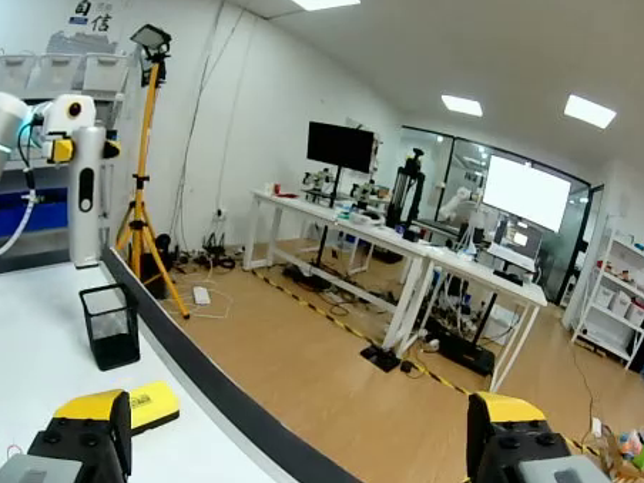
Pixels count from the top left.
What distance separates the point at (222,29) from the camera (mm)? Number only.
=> 2289
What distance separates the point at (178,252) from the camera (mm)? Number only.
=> 2623
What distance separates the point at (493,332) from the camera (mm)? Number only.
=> 2383
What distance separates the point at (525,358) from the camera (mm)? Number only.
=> 2147
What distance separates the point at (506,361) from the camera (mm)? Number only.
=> 1965
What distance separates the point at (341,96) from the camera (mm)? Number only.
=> 4014
